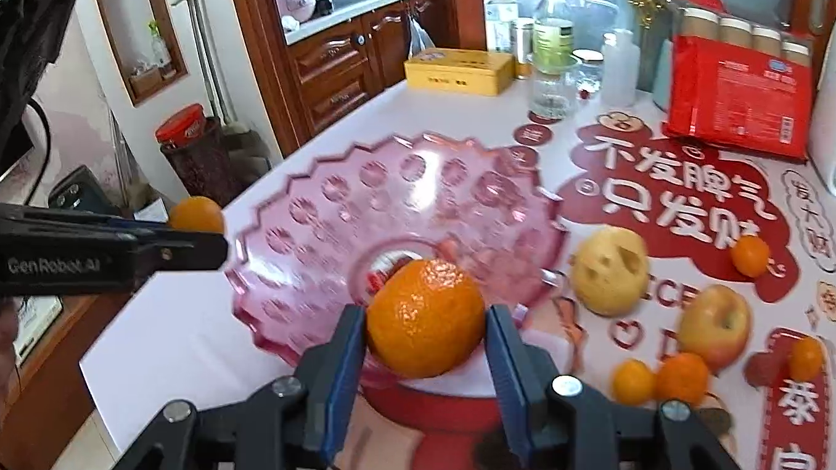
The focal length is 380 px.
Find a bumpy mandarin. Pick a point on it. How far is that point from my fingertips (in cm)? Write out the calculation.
Where the fingertips would meet: at (428, 319), depth ≈ 12.9 cm
Bumpy mandarin: at (427, 318), depth ≈ 10.6 cm
Forward = object depth − fingertip depth = 10.6 − 12.9 = -2.3 cm
Right of the fingertips ≈ -0.1 cm
Down from the fingertips ≈ -0.7 cm
Straight-line distance = √(forward² + right² + down²) = √((-2.3)² + (-0.1)² + (-0.7)²) = 2.4 cm
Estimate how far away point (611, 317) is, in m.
0.281
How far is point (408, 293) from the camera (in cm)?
11.1
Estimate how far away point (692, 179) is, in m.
0.398
